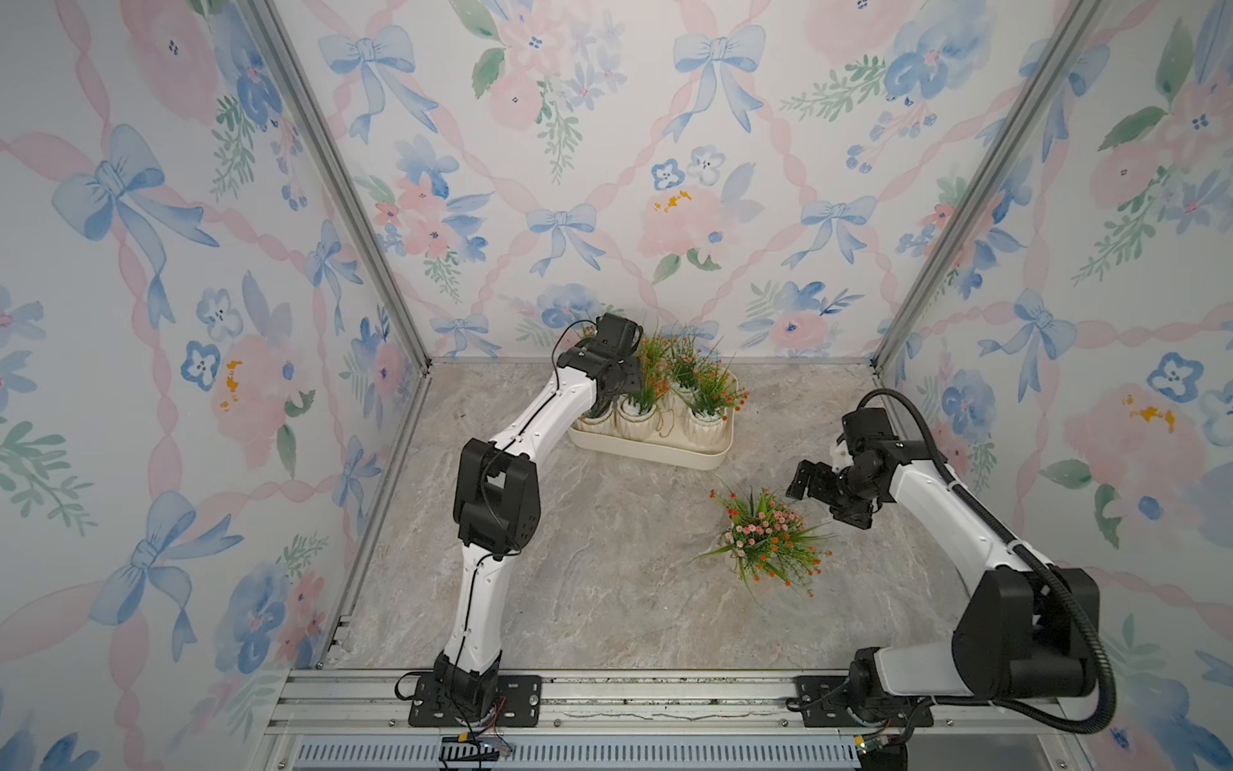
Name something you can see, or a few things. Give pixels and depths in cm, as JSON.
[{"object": "large pink flowered potted plant", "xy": [769, 539], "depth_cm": 76.3}, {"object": "front left potted gypsophila", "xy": [715, 388], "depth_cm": 98.3}, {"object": "centre small potted gypsophila", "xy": [683, 361], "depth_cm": 103.6}]
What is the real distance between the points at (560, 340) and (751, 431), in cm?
54.1
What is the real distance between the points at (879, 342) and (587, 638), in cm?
100.1
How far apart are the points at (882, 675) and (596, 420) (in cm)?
64.9
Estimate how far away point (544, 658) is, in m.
0.80
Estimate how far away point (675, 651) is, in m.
0.81
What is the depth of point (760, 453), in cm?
106.2
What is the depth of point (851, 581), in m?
0.88
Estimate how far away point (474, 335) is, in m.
1.22
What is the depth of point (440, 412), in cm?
113.2
